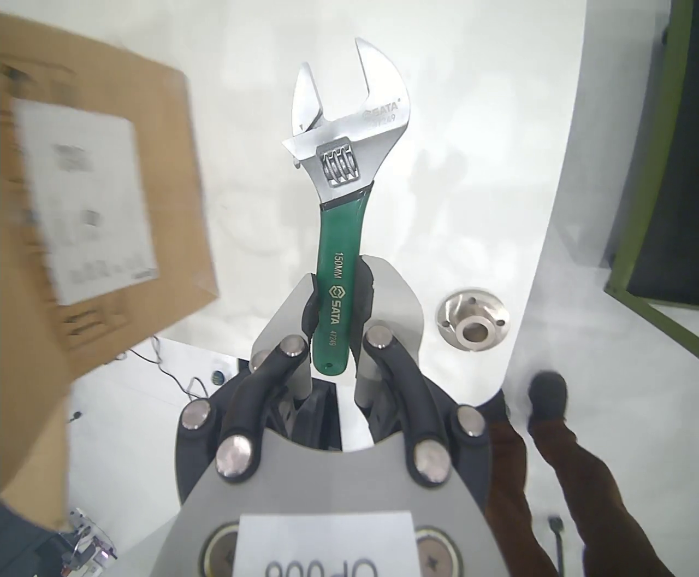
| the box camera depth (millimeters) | 172 |
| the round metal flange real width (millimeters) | 59 |
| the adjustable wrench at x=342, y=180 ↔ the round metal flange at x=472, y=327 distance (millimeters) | 171 |
